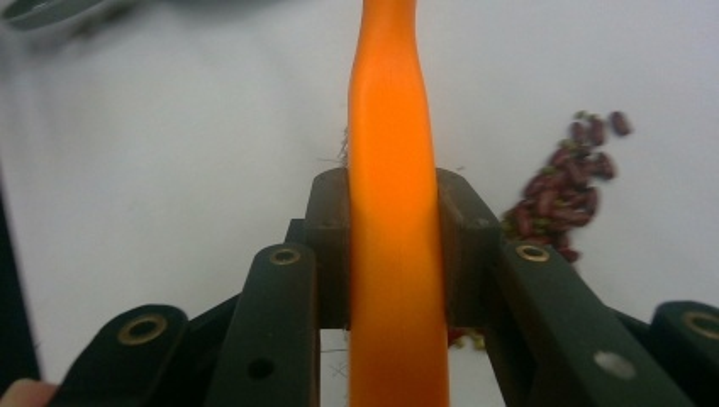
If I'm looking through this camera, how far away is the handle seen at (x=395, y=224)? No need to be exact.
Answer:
approximately 8 centimetres
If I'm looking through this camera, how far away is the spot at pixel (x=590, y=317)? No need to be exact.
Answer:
approximately 6 centimetres
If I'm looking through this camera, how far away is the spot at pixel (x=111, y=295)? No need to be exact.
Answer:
approximately 19 centimetres
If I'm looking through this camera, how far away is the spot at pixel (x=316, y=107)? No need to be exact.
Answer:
approximately 23 centimetres
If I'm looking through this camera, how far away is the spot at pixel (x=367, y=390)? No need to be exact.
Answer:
approximately 7 centimetres
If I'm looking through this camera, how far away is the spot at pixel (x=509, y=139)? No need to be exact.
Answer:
approximately 21 centimetres
